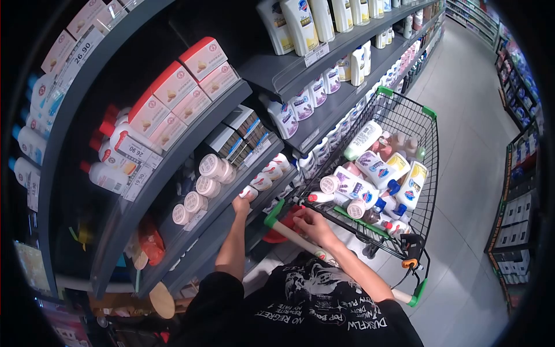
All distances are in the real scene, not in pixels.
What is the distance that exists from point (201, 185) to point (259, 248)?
34.62 inches

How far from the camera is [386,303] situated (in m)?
0.256

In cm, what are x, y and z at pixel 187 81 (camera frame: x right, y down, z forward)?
(-16.0, -16.5, 25.0)

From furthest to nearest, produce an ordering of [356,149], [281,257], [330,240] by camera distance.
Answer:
[281,257], [356,149], [330,240]

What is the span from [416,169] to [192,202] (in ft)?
2.754

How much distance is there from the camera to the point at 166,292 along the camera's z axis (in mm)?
681

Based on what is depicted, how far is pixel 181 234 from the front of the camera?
0.490m

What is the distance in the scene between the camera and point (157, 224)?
22.80 inches

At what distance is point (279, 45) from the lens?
430 millimetres

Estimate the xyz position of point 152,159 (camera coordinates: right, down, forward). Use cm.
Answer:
(-24.8, -3.3, 28.4)

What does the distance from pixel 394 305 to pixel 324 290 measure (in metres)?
0.174

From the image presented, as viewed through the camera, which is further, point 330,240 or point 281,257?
point 281,257

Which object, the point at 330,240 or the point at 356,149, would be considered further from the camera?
the point at 356,149

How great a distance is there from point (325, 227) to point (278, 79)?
36.7cm

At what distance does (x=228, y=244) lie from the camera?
0.444 metres

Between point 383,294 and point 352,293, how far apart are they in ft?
0.346

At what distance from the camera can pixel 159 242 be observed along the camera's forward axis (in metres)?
0.510

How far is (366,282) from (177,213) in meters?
0.569

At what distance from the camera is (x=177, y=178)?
0.525 meters

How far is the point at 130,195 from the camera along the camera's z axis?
0.281 meters

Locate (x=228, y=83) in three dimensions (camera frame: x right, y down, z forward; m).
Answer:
(-0.098, -0.184, 0.309)

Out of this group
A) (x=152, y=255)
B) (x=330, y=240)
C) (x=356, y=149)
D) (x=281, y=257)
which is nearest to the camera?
(x=330, y=240)

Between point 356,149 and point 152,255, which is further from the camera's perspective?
point 356,149
